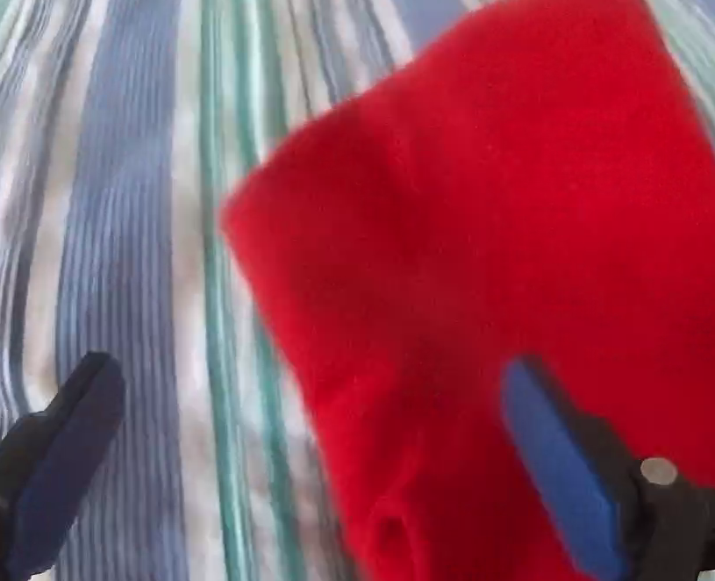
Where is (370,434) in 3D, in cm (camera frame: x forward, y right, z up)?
(17.6, 0.5, -4.9)

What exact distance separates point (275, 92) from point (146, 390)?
173 mm

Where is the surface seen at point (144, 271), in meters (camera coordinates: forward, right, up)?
(0.219, -0.091, 0.007)

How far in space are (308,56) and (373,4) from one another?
3.02 inches

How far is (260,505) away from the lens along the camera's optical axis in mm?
188

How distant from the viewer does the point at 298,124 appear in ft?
0.885

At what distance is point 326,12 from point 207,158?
14.6 cm

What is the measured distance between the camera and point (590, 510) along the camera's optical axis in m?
0.076

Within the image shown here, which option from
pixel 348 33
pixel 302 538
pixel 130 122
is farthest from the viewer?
pixel 348 33

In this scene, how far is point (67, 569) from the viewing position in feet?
0.522

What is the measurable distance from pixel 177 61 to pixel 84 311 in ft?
0.521

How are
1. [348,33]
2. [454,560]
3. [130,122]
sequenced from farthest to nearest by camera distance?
[348,33], [130,122], [454,560]

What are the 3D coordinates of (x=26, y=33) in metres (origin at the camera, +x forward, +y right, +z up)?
(0.270, -0.214, 0.161)

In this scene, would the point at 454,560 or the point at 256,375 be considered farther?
the point at 256,375

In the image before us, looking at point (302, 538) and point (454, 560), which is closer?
point (454, 560)

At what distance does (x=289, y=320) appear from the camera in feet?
0.649

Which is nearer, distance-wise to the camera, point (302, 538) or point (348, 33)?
point (302, 538)

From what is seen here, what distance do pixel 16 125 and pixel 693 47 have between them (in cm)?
53.9

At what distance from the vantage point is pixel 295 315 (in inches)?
7.79

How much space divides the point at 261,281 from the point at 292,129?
102 millimetres

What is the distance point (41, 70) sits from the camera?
25.7 cm

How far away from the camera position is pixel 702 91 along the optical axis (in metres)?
0.360

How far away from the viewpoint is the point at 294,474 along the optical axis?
0.195m
